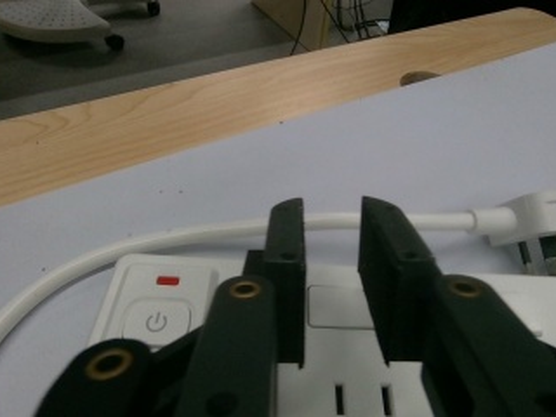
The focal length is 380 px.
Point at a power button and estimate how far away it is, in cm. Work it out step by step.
Pixel: (158, 317)
Opposite edges: (124, 323), (188, 323)
Size in pixels = 188 − 124 = 64 px
Physical size ≈ 1.8 cm
Distance from the camera = focal length × physical size / size in pixels = 380 × 1.8 / 64 = 10.7 cm
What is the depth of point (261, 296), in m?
0.066
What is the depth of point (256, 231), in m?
0.147
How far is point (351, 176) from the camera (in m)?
0.191
